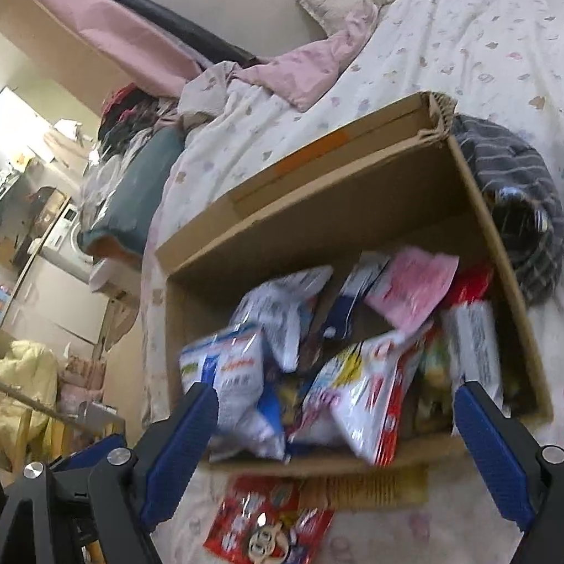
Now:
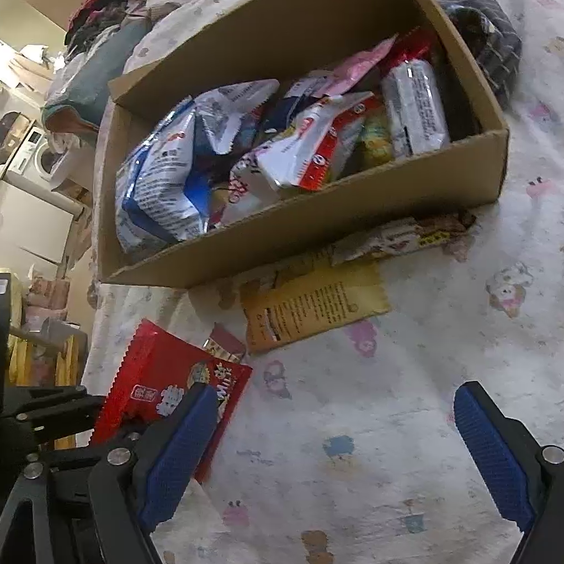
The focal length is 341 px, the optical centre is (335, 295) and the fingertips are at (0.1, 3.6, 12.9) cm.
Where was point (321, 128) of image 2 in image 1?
[389, 383]
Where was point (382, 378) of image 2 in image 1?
[433, 558]
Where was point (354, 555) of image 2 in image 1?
out of view
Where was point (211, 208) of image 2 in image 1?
[284, 421]
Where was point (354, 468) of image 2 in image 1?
out of view
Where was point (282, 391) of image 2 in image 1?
[349, 560]
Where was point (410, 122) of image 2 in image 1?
[468, 370]
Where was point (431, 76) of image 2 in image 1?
[489, 316]
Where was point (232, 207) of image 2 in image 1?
[305, 430]
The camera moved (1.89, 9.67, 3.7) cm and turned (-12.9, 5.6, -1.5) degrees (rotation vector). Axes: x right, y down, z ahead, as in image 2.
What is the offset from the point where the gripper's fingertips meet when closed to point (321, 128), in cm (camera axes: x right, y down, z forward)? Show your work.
Same point in image 1: (389, 383)
Lens distortion: too large to triangulate
Depth by eye ≈ 16.6 cm
Right of the camera ≈ -0.8 cm
Down from the camera ≈ -8.9 cm
Offset = (right, down, depth) - fingertips = (-0.8, -8.9, 16.6) - (0.1, 3.6, 12.9) = (-0.9, -12.5, 3.7) cm
If I closed now, would that point be between the fingertips? no
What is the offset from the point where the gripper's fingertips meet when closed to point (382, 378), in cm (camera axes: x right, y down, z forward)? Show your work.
Same point in image 1: (433, 558)
Lens distortion: too large to triangulate
Depth by eye ≈ 18.8 cm
Right of the camera = (x - centre x) * depth / focal length = (382 - 335) * 18.8 / 341 = 2.6 cm
Down from the camera = (y - centre y) * depth / focal length = (378 - 295) * 18.8 / 341 = 4.6 cm
Offset = (right, down, depth) - fingertips = (2.6, 4.6, 18.8) - (0.1, 3.6, 12.9) = (2.5, 1.0, 5.9) cm
If I closed now, would that point be between the fingertips? no
